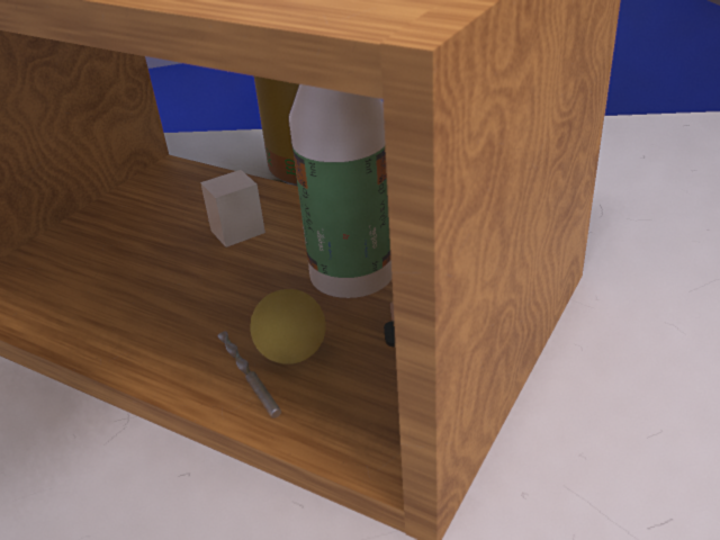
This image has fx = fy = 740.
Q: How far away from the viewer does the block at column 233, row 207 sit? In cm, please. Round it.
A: 49 cm
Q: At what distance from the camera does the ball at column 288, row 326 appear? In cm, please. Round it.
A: 38 cm
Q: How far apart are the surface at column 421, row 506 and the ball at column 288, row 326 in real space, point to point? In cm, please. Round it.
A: 11 cm
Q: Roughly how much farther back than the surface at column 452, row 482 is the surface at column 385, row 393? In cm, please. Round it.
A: 6 cm
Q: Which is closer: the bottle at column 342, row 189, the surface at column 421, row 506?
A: the surface at column 421, row 506
